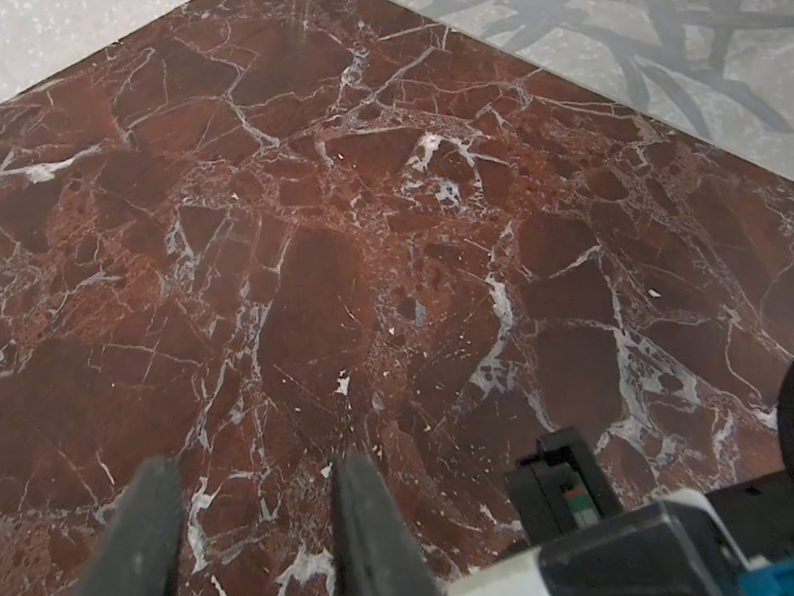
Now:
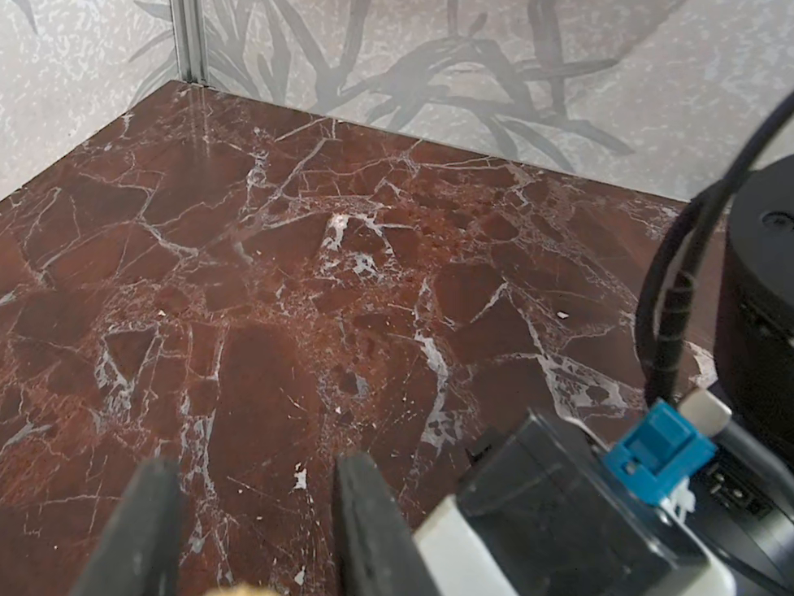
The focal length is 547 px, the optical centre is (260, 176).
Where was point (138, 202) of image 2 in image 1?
[227, 78]
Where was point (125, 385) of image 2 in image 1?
[192, 257]
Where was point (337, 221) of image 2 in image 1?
[429, 141]
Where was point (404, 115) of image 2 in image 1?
[527, 36]
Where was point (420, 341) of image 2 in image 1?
[490, 284]
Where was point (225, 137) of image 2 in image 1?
[326, 26]
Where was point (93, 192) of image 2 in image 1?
[184, 59]
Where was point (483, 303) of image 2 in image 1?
[568, 261]
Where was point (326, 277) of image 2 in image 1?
[405, 197]
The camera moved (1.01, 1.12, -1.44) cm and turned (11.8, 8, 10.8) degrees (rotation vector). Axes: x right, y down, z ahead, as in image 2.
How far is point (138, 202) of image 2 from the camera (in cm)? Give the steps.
Same point in image 1: (227, 78)
Lens distortion: small
With the camera's turn undone = (227, 78) rotated by (-11.8, -8, -10.8) degrees = (143, 206)
Parallax in x = 143 - 138 = 5 px, too small to triangulate
Estimated depth ≈ 56.9 cm
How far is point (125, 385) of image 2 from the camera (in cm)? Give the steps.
Same point in image 1: (192, 257)
Lens distortion: small, but non-square pixels can throw off triangulation
Estimated depth ≈ 39.9 cm
